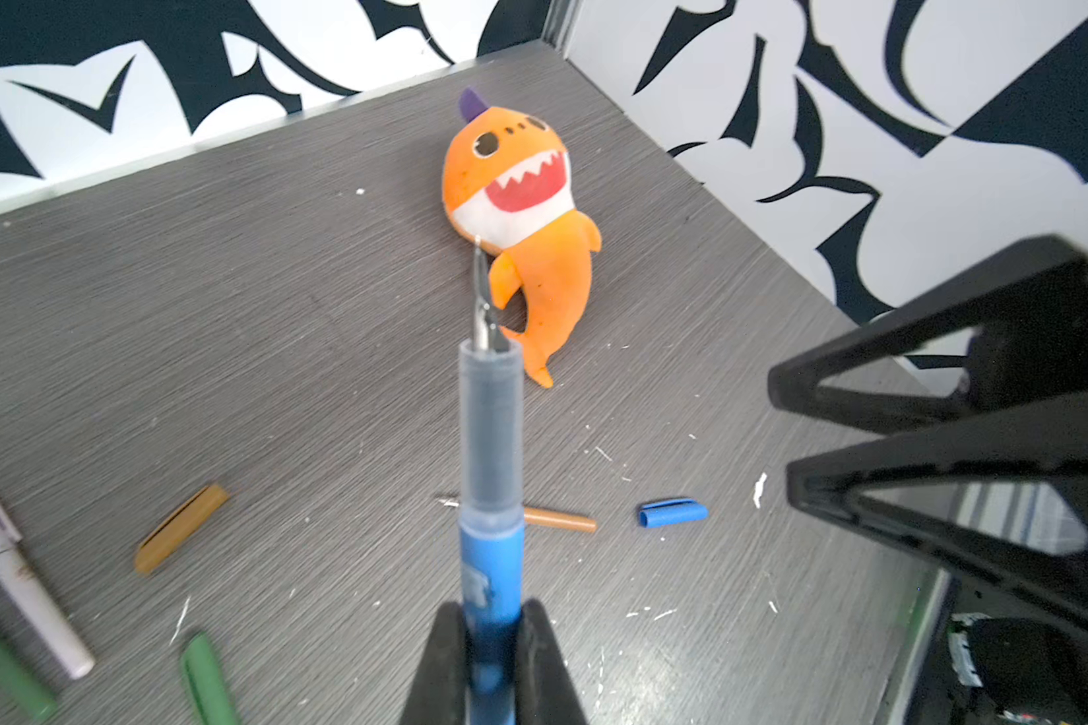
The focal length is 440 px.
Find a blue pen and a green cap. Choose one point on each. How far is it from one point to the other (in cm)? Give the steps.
Blue pen: at (495, 647), depth: about 8.3 cm
Green cap: at (200, 669), depth: about 25.0 cm
Offset in the image plane: about 19.5 cm
Depth offset = 25.0 - 8.3 = 16.7 cm
Distance = sqrt(offset in the image plane^2 + depth offset^2) = sqrt(19.5^2 + 16.7^2) = 25.7 cm
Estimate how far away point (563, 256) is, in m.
0.381
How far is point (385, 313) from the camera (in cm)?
38.8
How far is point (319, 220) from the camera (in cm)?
41.6
